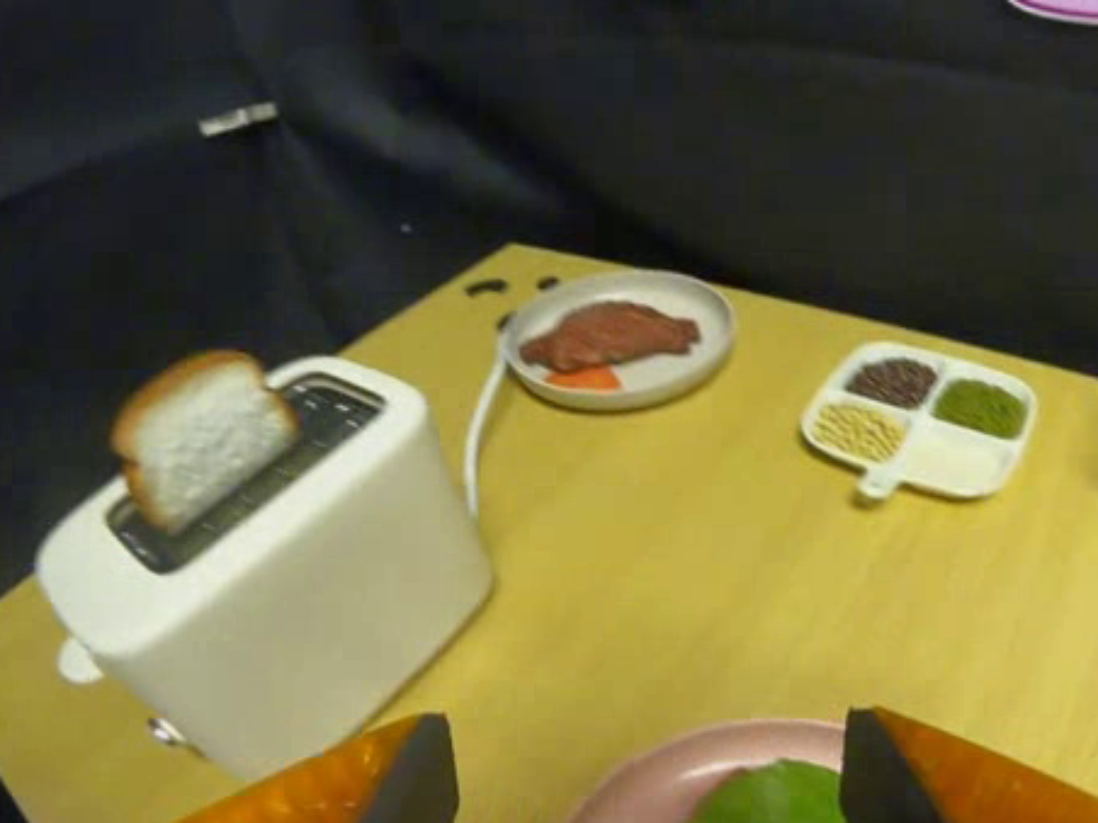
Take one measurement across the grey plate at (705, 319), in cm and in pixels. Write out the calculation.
Physical size ≈ 20.5 cm
Edge pixels: (499, 343), (732, 343)
Size in the image = 732 − 499 = 233 px
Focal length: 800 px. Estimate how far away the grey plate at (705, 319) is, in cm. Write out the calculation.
Distance = focal length × physical size / size in the image = 800 × 20.5 / 233 = 70.4 cm
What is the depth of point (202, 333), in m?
0.916
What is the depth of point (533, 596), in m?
0.477
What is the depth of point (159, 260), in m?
0.833
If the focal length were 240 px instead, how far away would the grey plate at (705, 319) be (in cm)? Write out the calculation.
Distance = focal length × physical size / size in the image = 240 × 20.5 / 233 = 21.1 cm
